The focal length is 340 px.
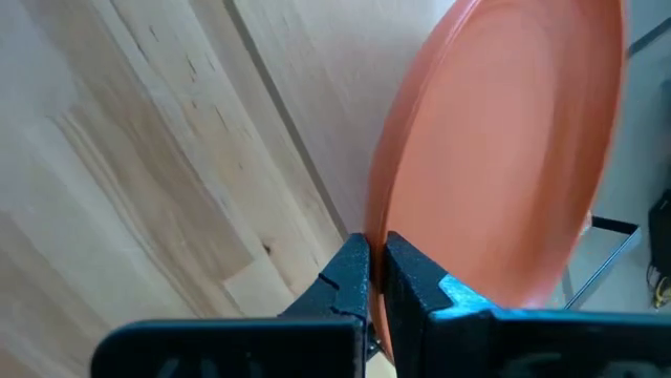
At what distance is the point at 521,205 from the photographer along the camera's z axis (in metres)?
0.193

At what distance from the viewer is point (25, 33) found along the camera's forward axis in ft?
0.684

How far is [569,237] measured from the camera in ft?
0.679

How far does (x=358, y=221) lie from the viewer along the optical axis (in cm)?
17.2

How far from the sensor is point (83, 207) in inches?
9.32

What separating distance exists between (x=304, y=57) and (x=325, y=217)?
20.5cm

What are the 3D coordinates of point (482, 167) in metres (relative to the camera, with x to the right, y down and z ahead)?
(0.068, -0.011, 0.164)

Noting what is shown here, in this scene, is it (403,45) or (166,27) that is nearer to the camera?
(403,45)

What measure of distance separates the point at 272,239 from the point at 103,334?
0.145 m

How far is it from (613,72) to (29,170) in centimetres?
35.2

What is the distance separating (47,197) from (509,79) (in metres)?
0.288

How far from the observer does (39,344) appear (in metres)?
0.238

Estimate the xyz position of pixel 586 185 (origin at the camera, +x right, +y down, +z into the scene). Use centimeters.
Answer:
(14.9, -0.3, 20.5)

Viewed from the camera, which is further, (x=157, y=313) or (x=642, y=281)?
(x=642, y=281)

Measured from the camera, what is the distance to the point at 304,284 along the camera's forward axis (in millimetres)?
333

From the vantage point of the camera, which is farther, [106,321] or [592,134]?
[106,321]

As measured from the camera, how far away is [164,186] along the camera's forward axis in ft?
0.850

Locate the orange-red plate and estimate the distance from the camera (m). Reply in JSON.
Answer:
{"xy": [503, 147], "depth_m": 0.169}
